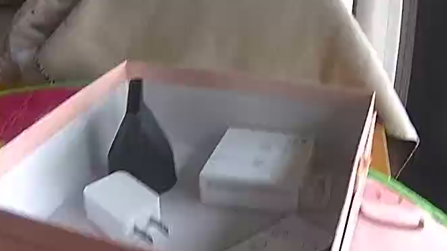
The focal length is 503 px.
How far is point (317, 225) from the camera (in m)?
0.308
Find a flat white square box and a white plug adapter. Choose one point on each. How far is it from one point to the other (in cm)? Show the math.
Flat white square box: at (256, 167), depth ≈ 32.8 cm
White plug adapter: at (122, 208), depth ≈ 29.8 cm
Gap in the image plane ≈ 8.6 cm
Depth gap = 32.8 - 29.8 = 3.0 cm
Straight-line distance = √(gap in the image plane² + depth gap²) = √(8.6² + 3.0²) = 9.1 cm
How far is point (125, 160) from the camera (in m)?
0.330
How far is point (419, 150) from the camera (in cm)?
110.8
